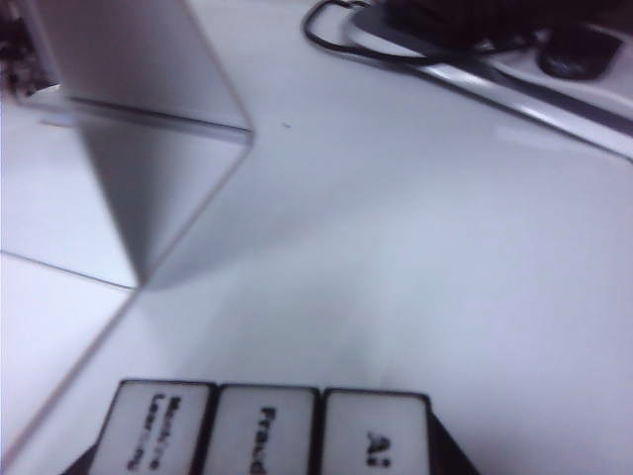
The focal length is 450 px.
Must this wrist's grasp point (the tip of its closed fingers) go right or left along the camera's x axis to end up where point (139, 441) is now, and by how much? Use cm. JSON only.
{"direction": "left", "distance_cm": 2.2}

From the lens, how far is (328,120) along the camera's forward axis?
237 millimetres

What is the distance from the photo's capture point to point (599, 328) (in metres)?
0.15

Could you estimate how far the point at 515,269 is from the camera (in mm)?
164

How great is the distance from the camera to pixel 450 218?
0.603ft

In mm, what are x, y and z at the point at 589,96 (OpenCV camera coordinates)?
(132, -69, 222)

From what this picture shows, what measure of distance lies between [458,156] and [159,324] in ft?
0.48

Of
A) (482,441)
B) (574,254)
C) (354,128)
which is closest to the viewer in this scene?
(482,441)

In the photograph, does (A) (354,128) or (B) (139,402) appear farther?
(A) (354,128)

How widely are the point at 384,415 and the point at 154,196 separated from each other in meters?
0.16

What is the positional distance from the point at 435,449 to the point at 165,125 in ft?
0.71

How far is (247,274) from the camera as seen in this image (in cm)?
17.1

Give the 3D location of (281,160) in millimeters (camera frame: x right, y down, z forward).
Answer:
(-20, -36, 217)

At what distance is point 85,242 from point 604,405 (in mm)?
194

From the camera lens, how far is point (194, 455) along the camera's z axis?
2.98 inches

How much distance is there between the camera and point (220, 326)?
15.7 centimetres

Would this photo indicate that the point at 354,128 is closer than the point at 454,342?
No

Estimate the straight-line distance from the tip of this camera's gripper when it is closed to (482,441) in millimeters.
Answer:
65

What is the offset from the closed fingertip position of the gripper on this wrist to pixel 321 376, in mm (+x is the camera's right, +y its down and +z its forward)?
(9, 7, 46)

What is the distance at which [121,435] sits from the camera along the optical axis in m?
0.08

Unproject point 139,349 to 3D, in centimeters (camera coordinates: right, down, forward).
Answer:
(-6.2, 3.8, 15.3)

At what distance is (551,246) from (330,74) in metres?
0.16

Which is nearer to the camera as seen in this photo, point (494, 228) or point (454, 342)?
point (454, 342)

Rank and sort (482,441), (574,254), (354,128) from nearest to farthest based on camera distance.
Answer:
(482,441)
(574,254)
(354,128)

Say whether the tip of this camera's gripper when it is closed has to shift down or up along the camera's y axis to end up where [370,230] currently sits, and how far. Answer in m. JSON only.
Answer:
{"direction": "up", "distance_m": 0.040}

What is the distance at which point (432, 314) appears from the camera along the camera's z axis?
15.4cm

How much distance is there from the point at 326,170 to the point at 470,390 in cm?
11.5
